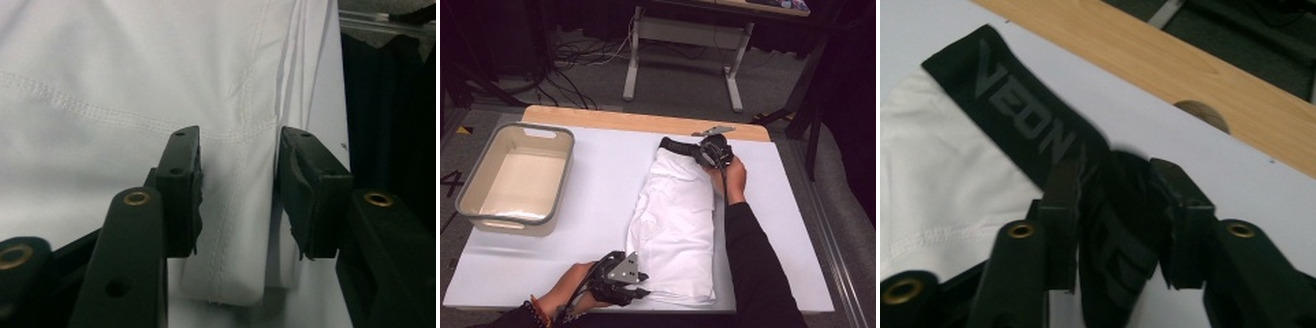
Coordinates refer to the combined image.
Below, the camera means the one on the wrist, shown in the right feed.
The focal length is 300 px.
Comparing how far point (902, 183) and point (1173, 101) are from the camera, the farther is point (1173, 101).
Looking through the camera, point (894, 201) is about 132 mm away.
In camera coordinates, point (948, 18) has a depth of 199 mm.
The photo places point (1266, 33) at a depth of 1497 mm.
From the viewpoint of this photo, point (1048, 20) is 243 mm away.
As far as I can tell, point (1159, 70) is 239 mm from the camera.
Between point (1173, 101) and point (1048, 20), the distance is 123 mm.
